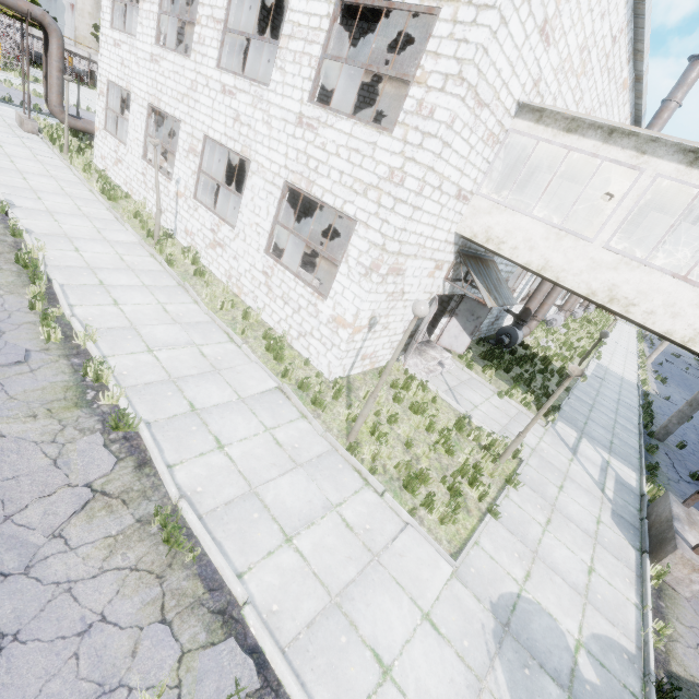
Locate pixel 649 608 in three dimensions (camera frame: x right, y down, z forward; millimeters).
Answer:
(5810, 5027, 6773)

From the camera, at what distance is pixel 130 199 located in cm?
1534

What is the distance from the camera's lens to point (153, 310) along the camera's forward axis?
350 inches

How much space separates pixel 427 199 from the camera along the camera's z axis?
25.0ft

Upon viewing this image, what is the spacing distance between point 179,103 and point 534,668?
1736cm

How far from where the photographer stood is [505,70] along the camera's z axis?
6.90m

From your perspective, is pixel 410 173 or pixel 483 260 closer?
pixel 410 173

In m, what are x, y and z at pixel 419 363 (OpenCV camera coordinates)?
(2.34, 0.45, 11.61)

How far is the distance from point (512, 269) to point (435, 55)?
10.5m

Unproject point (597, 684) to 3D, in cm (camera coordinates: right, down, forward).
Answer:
(371, 500, 522)

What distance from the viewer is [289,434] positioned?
23.3ft

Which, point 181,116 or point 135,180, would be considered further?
point 135,180

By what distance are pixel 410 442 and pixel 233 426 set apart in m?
3.97

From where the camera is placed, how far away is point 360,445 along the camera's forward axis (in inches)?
302

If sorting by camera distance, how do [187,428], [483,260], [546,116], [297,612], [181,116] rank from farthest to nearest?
[181,116] > [483,260] > [546,116] > [187,428] > [297,612]

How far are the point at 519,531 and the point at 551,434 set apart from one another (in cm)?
567

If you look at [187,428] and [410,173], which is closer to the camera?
[187,428]

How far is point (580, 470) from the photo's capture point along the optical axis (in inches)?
415

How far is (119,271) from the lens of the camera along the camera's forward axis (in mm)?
9875

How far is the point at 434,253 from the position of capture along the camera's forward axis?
366 inches

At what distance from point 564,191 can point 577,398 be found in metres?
9.04

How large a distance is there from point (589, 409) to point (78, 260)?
19676 millimetres

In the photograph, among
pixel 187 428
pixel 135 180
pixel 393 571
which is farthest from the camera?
pixel 135 180
